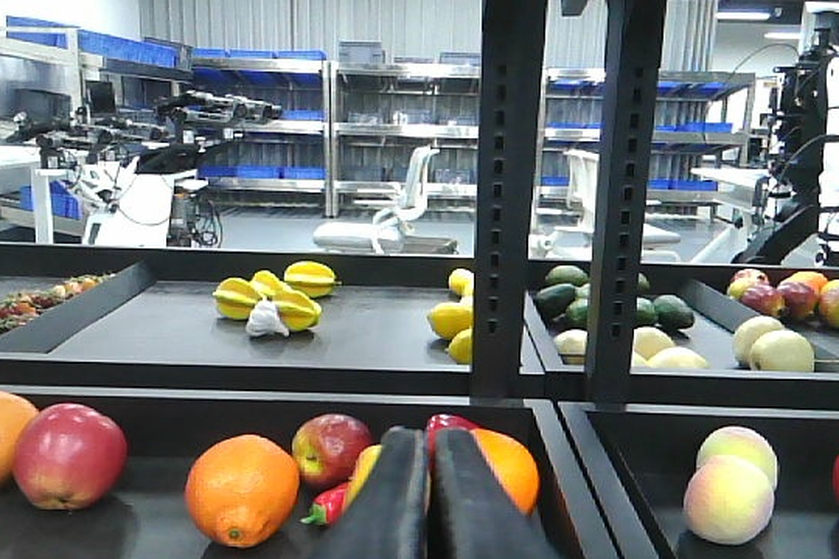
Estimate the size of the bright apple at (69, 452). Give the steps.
Physical size ≈ 9.3 cm
Endpoints: (69, 404), (69, 508)
Size in pixels = 508 - 404 = 104 px
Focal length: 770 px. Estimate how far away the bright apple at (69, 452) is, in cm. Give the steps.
Distance = focal length · physical size / size in pixels = 770 · 9.3 / 104 = 68.9 cm
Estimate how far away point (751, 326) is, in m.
1.128
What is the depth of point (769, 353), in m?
1.053
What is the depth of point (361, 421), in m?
0.812
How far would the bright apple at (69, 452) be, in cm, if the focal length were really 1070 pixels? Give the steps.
Distance = focal length · physical size / size in pixels = 1070 · 9.3 / 104 = 95.7 cm
